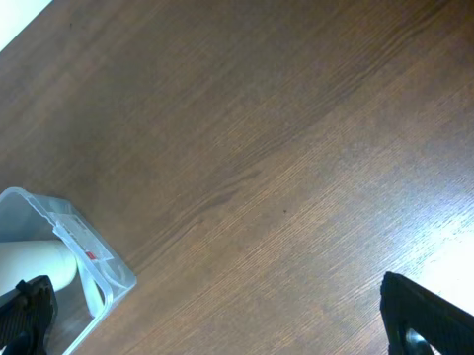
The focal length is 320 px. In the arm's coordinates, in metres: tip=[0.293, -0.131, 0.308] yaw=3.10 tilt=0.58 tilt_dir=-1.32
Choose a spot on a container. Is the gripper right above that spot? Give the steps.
Container: at (27, 216)
Where the gripper would land: (257, 234)
Gap right in the picture ≈ -0.301 m
Gap up in the picture ≈ 0.020 m
Picture right, in the arm's axes = (cos(yaw), sin(yaw)) = (cos(3.10), sin(3.10)) = (-0.999, 0.042)
Picture up, in the arm's axes = (-sin(yaw), cos(yaw)) = (-0.042, -0.999)
Move = gap right × picture right + gap up × picture up = -0.301 × (-0.999, 0.042) + 0.020 × (-0.042, -0.999) = (0.300, -0.033) m
New position = tip + move = (0.293, -0.131) + (0.300, -0.033) = (0.593, -0.164) m
Distance to move = √(0.300² + (-0.033)²) = 0.302 m
Lined up (within 0.02 m)? 0.302 ≥ 0.02, so no
